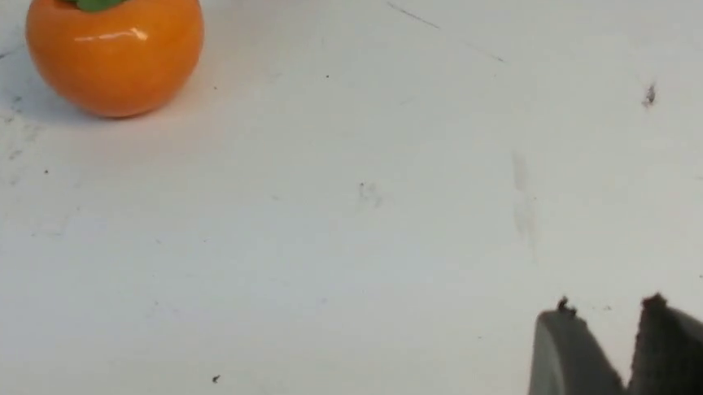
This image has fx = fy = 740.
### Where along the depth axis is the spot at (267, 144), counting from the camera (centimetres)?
I'd say 34.0 cm.

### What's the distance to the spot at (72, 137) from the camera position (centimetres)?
The depth is 34.7 cm.

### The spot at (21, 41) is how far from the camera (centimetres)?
That's 41.0 cm.

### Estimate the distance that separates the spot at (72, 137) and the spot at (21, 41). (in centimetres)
About 10.2 cm apart.

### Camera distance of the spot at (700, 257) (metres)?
The camera is 0.286 m from the spot at (700, 257).

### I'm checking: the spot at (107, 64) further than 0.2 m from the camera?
Yes.

